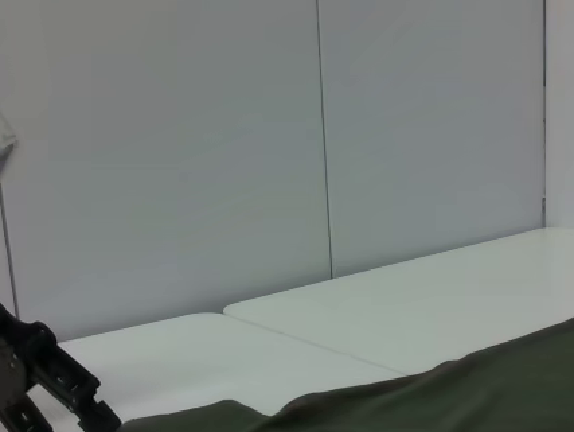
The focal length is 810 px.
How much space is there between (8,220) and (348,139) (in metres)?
0.425

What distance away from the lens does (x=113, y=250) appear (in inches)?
33.51

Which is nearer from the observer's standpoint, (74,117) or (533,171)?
(74,117)

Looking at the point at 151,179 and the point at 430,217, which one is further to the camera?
the point at 430,217

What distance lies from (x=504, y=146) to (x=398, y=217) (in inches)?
8.20

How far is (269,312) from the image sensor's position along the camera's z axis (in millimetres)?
871

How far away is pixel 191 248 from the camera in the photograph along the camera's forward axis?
2.966 ft

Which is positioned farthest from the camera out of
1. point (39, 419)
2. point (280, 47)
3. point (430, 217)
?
point (430, 217)

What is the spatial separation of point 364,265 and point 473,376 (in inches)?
17.13

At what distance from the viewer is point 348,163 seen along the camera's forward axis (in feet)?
3.340

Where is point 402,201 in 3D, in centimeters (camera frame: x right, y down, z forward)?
(15.2, -1.9, 107.4)

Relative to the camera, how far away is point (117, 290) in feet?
2.818

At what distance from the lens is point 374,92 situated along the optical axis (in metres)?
1.026

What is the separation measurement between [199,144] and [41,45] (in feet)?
0.644

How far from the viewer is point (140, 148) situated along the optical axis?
85.6 centimetres

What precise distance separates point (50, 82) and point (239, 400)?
14.85 inches

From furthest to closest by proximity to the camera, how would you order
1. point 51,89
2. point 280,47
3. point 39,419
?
point 280,47 > point 51,89 > point 39,419

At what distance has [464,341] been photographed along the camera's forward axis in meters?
0.725

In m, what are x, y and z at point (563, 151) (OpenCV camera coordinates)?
(0.393, -0.091, 1.177)

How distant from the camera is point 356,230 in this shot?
1037 millimetres

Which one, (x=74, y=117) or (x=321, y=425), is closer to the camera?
(x=321, y=425)

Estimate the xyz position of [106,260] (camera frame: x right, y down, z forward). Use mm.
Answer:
(-189, 46, 848)

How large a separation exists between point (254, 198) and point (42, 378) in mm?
466
